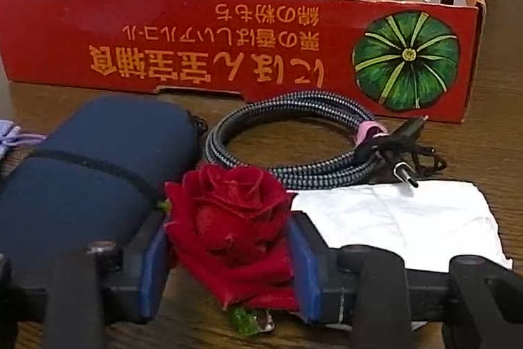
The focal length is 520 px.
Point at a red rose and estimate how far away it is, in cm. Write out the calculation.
Pixel: (226, 227)
Edge pixels: (227, 169), (232, 304)
Apparent span = sqrt((232 - 227)^2 + (304 - 169)^2) = 135 px
Real span: about 3.7 cm
Depth = focal length * real span / apparent span = 520 * 3.7 / 135 = 14.3 cm
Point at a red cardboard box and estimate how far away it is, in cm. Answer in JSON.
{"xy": [397, 49], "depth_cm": 26.8}
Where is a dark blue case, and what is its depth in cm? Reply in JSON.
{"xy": [101, 170], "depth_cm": 21.6}
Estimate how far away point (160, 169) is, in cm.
22.6
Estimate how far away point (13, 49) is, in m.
0.357
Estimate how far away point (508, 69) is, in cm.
34.1
